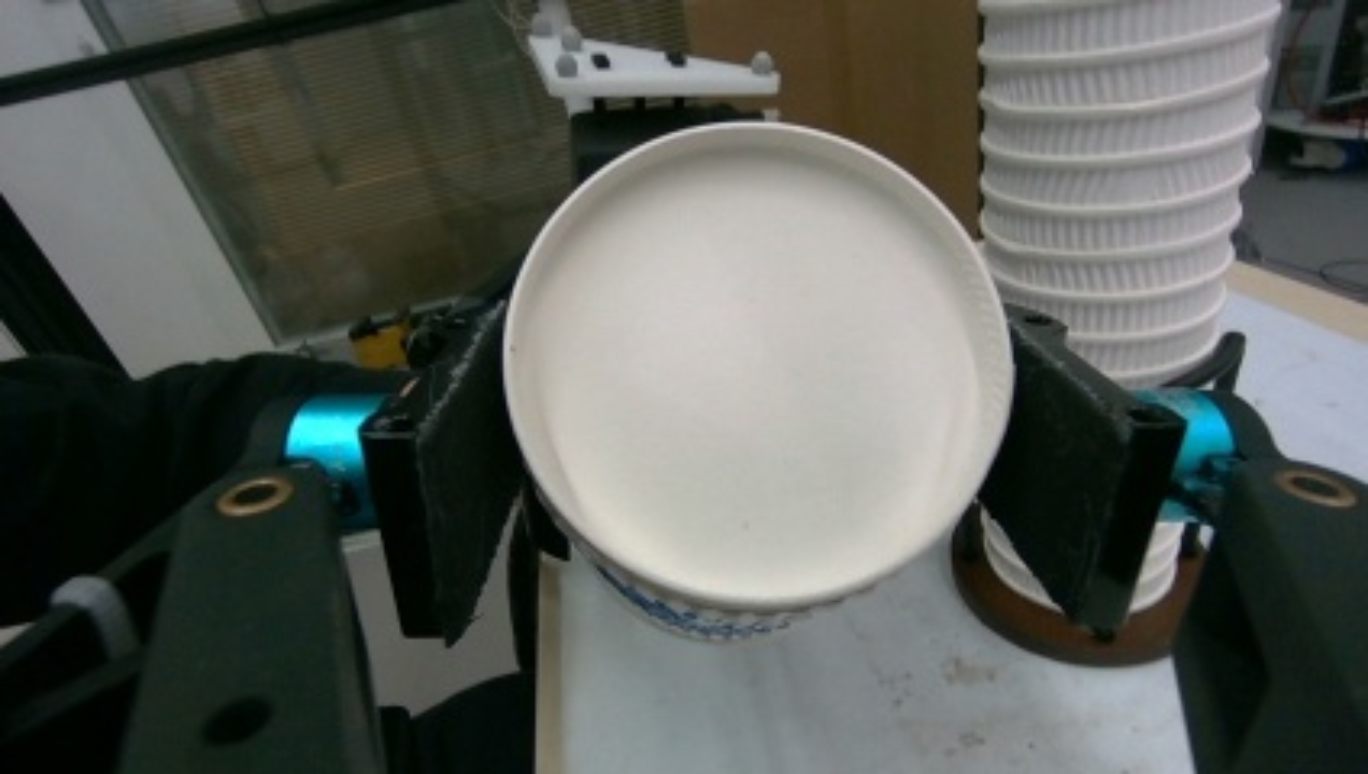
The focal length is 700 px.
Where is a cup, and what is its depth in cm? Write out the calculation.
Position in the image: (759, 353)
Edge pixels: (533, 475), (975, 255)
Size in the image = √((975 − 533)² + (475 − 255)²) = 494 px
Actual size ≈ 6.3 cm
Depth = focal length × actual size / size in the image = 700 × 6.3 / 494 = 8.9 cm
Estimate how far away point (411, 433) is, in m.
0.074
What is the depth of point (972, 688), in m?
0.286
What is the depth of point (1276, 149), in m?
2.410
